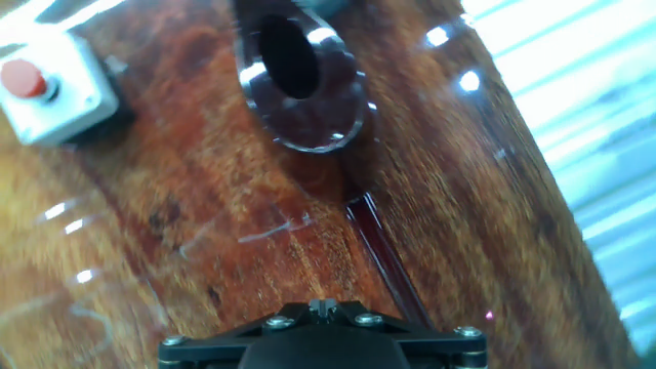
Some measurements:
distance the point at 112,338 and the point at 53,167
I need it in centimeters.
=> 17.1 cm
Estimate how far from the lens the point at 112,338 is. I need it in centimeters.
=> 43.8 cm
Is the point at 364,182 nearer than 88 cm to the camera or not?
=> yes
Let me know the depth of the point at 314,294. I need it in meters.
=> 0.438 m
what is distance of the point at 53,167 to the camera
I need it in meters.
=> 0.442 m
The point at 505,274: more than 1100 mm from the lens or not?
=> no
